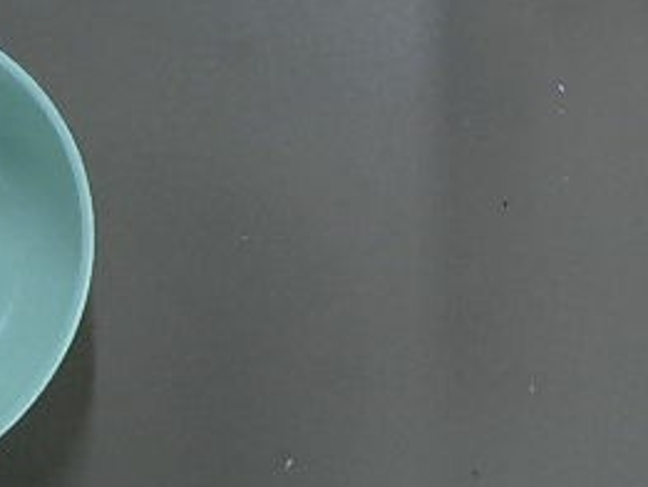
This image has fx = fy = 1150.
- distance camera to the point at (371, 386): 37.1 centimetres
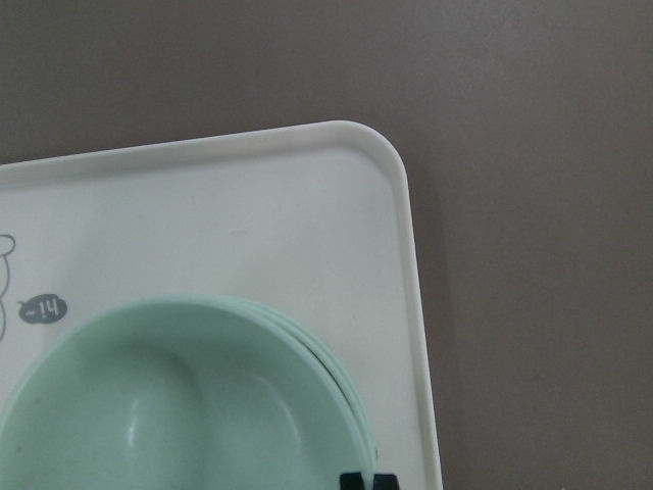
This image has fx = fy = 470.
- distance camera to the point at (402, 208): 23.9 centimetres
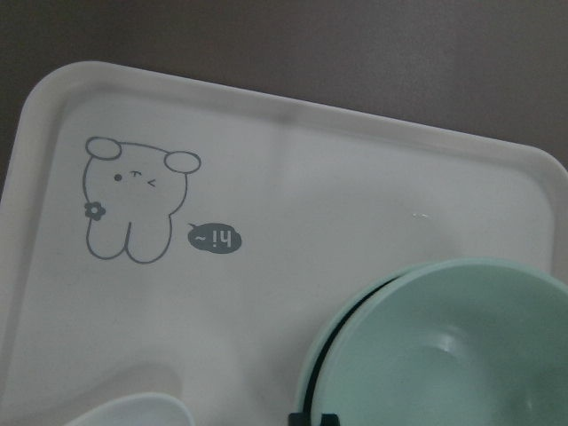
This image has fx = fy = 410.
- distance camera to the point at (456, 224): 24.0 centimetres
